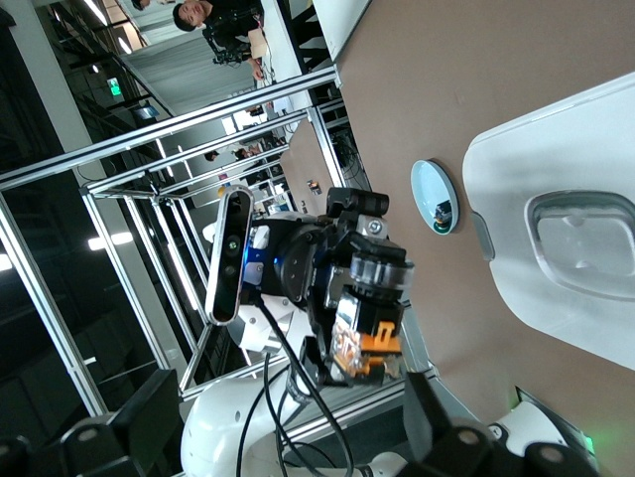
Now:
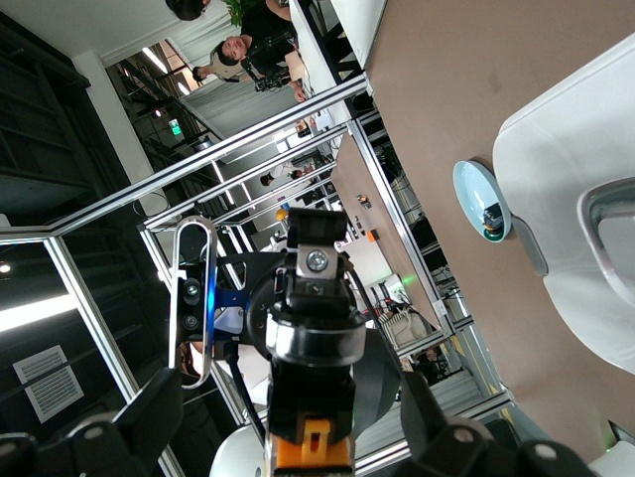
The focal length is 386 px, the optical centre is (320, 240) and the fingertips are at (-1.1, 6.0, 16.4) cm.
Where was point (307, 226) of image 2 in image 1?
[363, 202]
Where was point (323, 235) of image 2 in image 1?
[374, 209]
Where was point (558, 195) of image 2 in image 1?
[511, 198]
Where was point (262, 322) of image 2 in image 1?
[293, 273]
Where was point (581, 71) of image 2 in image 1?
[546, 108]
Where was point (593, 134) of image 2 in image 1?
[543, 157]
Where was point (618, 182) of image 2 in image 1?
[555, 193]
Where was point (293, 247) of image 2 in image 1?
[337, 218]
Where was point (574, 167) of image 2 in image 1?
[526, 178]
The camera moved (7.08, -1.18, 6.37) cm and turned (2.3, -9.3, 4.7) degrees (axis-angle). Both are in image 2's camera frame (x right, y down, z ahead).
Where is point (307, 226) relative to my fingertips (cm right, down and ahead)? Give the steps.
Match in image 1: (363, 202)
Lens distortion: small
Without the rotation = (363, 202) rotated by (-2.3, 9.3, -4.7) degrees = (425, 211)
Shift in x = 425 − 307 = 118 px
Pixels from centre = 425 − 320 = 105 px
Depth = (focal length × move right − pixels from centre × move ahead) ÷ shift = (386 × 7.08 − 105 × 6.37) ÷ 118 = (2732.88 − 668.85) ÷ 118 = 2064.03 ÷ 118 = 17.5 cm
Right of the camera = (x − centre x) × depth ÷ focal length = (307 − 320) × 17.5 ÷ 386 = -0.6 cm
Down from the camera = (y − centre y) × depth ÷ focal length = (226 − 240) × 17.5 ÷ 386 = -0.6 cm
Offset = (right, down, depth) − fingertips = (-0.6, -0.6, 17.5) − (-1.1, 6.0, 16.4) = (0.5, -6.6, 1.1) cm
Between the fingers? no
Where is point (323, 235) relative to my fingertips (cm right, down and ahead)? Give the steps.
Match in image 1: (374, 209)
Lens distortion: small
Without the rotation = (374, 209) rotated by (-2.3, 9.3, -4.7) degrees = (437, 217)
Shift in x = 437 − 323 = 114 px
Pixels from centre = 437 − 320 = 117 px
Depth = (focal length × move right − pixels from centre × move ahead) ÷ shift = (386 × 7.08 − 117 × 6.37) ÷ 114 = (2732.88 − 745.29) ÷ 114 = 1987.59 ÷ 114 = 17.4 cm
Right of the camera = (x − centre x) × depth ÷ focal length = (323 − 320) × 17.4 ÷ 386 = 0.1 cm
Down from the camera = (y − centre y) × depth ÷ focal length = (235 − 240) × 17.4 ÷ 386 = -0.2 cm
Offset = (right, down, depth) − fingertips = (0.1, -0.2, 17.4) − (-1.1, 6.0, 16.4) = (1.2, -6.2, 1.0) cm
Between the fingers? no
